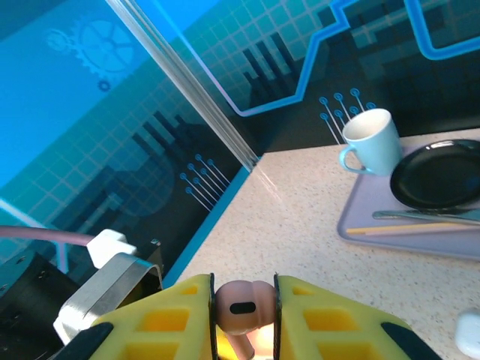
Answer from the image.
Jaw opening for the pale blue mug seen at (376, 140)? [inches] About 3.6 inches, judging by the image.
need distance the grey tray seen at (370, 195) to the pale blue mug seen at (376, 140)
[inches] It comes to 4.1 inches.
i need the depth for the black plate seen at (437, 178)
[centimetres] I'd estimate 46.1 centimetres.
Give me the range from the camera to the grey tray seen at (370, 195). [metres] The camera is 0.532 metres from the grey tray seen at (370, 195).
